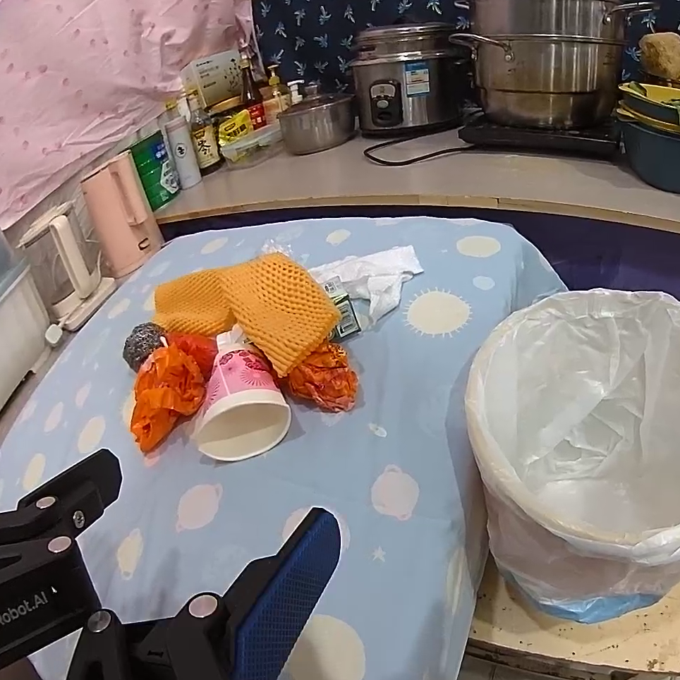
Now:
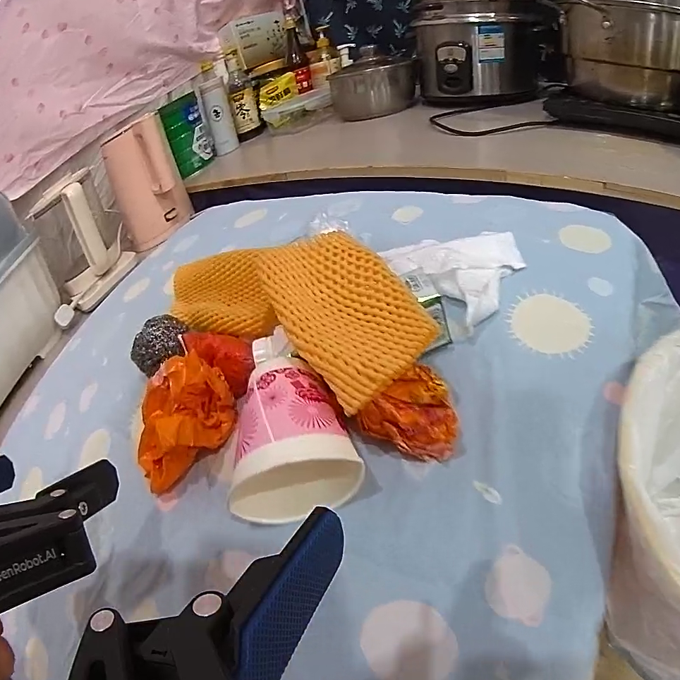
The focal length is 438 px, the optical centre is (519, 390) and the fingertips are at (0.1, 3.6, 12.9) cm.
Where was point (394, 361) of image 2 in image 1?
[309, 337]
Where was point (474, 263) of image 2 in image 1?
[381, 271]
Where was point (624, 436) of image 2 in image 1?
[470, 382]
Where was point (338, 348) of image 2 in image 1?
[274, 331]
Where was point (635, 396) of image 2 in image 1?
[484, 357]
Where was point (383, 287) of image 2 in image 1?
[306, 289]
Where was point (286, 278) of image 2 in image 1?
[240, 287]
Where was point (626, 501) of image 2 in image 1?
[468, 430]
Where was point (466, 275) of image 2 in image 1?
[374, 280]
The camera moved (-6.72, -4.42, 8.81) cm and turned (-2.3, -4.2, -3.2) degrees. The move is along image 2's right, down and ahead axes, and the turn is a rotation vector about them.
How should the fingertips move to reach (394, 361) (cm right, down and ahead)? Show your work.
Match in image 1: (309, 337)
Lens distortion: too large to triangulate
Depth: about 21.6 cm
Right of the camera: about -6.3 cm
Down from the camera: about -1.5 cm
From the fingertips = (right, down, depth) - fingertips = (-6.3, -1.5, 21.6) - (0.1, 3.6, 12.9) = (-6.4, -5.1, 8.7) cm
Is that point where the fingertips would close? no
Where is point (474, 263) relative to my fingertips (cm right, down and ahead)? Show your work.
Match in image 1: (381, 271)
Lens distortion: too large to triangulate
Depth: about 34.3 cm
Right of the camera: about -3.6 cm
Down from the camera: about -10.3 cm
From the fingertips = (right, down, depth) - fingertips = (-3.6, -10.3, 34.3) - (0.1, 3.6, 12.9) = (-3.7, -13.9, 21.4) cm
Is that point where the fingertips would close? no
